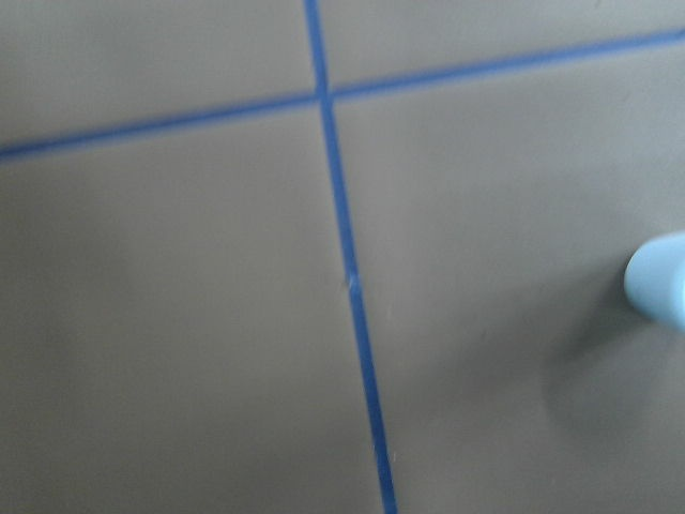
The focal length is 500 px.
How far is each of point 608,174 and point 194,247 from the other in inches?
12.12

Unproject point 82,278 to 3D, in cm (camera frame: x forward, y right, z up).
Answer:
(37.0, -19.3, -1.4)

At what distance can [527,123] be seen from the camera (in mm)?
362

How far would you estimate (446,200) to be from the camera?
36.4cm

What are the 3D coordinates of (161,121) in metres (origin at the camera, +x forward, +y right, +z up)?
(0.366, -0.134, 0.102)

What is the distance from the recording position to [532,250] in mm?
364

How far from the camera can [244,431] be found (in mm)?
371

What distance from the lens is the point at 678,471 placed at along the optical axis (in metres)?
0.366

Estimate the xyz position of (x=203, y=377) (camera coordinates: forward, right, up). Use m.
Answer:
(0.370, -0.103, -0.087)

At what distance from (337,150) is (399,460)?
0.767ft

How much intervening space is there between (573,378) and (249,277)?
24.9cm

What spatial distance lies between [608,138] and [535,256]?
0.329 ft

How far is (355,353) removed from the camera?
36.8 cm

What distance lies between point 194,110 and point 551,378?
32.8 cm

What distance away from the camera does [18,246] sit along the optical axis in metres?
0.370

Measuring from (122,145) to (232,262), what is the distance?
0.390 feet

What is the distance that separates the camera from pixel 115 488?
0.373 metres

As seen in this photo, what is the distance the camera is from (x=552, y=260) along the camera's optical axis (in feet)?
1.195
